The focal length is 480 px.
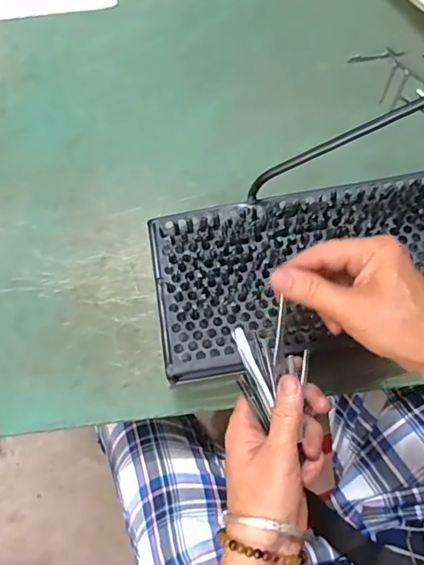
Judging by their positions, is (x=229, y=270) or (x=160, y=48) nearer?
(x=229, y=270)

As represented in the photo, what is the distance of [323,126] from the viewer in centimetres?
54.5

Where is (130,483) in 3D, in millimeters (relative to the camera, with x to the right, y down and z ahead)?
(-89, 220, 533)

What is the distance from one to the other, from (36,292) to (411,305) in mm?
362

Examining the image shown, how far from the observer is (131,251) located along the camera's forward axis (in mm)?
503

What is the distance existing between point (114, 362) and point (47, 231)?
0.533 feet

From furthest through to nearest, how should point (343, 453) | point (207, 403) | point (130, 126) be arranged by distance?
1. point (130, 126)
2. point (343, 453)
3. point (207, 403)

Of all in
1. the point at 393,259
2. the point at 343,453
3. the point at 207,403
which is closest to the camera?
the point at 393,259

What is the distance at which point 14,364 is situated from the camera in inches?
18.46

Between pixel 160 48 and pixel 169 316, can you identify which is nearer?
pixel 169 316

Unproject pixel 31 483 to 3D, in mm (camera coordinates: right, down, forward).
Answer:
(-378, 423, 1026)

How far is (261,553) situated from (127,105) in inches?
19.37

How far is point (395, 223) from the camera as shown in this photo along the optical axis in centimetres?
41.7

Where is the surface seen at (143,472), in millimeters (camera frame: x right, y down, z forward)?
(-75, 207, 529)

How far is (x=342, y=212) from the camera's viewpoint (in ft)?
1.38

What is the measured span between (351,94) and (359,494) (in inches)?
17.25

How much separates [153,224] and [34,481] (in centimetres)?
82.0

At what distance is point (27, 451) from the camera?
1.06 metres

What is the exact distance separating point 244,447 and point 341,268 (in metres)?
0.14

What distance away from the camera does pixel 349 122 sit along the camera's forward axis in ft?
1.80

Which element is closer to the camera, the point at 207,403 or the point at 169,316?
the point at 169,316

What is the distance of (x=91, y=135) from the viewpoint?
563 millimetres

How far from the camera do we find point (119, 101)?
1.904 feet
